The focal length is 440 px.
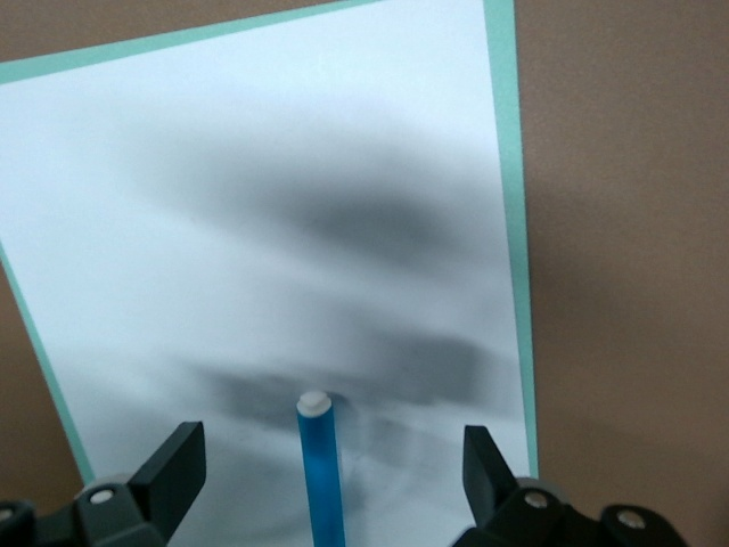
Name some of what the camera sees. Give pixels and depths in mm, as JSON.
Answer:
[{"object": "blue marker", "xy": [320, 479], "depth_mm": 194}]

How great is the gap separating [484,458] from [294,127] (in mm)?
133

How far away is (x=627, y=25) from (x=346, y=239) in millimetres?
128

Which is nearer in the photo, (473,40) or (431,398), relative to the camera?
(473,40)

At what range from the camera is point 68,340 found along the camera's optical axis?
19.9 cm

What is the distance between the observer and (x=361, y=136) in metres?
0.170

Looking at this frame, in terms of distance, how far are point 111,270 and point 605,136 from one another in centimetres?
20.9

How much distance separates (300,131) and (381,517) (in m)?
0.184

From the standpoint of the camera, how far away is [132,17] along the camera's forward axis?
16.4cm

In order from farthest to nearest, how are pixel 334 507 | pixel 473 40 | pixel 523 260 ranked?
pixel 334 507, pixel 523 260, pixel 473 40

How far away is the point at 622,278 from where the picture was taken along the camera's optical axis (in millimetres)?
180

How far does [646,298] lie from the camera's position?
182 mm

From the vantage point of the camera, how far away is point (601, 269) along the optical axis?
0.180 metres

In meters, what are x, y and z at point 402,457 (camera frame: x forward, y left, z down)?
(0.206, -0.017, 0.085)

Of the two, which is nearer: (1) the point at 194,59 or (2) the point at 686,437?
(1) the point at 194,59

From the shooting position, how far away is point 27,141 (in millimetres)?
176

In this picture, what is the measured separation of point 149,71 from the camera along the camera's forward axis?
0.167 meters

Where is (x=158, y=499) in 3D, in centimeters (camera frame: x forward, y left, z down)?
(11.6, 5.5, 5.9)
